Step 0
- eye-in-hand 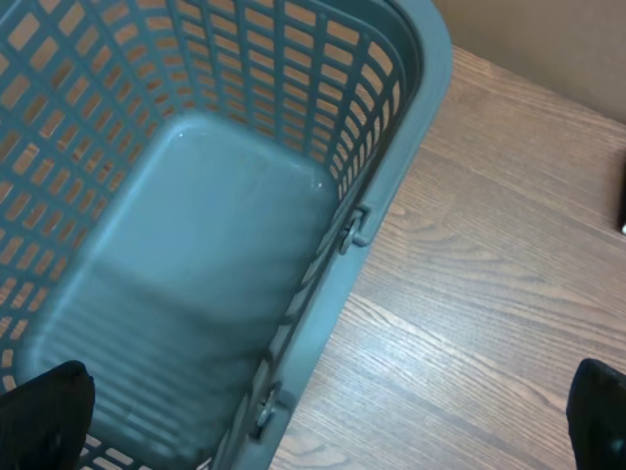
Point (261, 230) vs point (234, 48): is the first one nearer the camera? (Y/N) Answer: N
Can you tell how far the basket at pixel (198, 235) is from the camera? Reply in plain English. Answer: Relative to the camera, the basket at pixel (198, 235) sits at a depth of 0.485 metres.
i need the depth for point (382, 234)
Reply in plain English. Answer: Point (382, 234) is at a depth of 0.514 metres.
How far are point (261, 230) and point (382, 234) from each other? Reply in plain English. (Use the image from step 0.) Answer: Between point (261, 230) and point (382, 234), the distance is 0.146 metres.
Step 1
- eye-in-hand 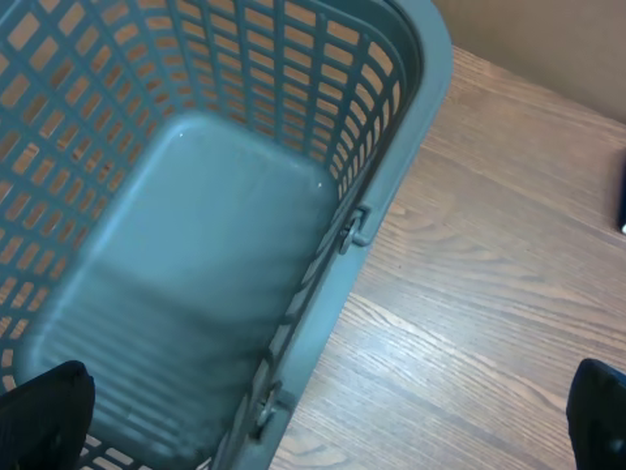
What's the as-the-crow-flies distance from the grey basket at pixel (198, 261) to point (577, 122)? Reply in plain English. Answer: The grey basket at pixel (198, 261) and point (577, 122) sit about 0.526 metres from each other.
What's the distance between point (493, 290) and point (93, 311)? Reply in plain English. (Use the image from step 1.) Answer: A string stretched from point (493, 290) to point (93, 311) would measure 0.457 metres.
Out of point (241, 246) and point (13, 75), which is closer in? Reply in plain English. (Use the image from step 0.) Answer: Comparing point (241, 246) with point (13, 75), the nearer to the camera is point (13, 75).
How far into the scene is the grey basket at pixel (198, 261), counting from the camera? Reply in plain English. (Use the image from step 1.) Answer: The grey basket at pixel (198, 261) appears at a camera distance of 0.478 metres.
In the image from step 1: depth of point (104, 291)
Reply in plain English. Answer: The camera sees point (104, 291) at a depth of 0.465 metres.
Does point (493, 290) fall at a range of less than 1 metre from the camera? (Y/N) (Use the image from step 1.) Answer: Y
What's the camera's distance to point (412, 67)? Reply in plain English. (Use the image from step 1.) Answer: From where the picture was taken, point (412, 67) is about 0.246 metres away.
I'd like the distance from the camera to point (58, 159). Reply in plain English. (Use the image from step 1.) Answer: As far as I can tell, point (58, 159) is 0.386 metres from the camera.
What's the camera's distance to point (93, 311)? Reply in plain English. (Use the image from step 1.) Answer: Point (93, 311) has a depth from the camera of 0.459 metres.
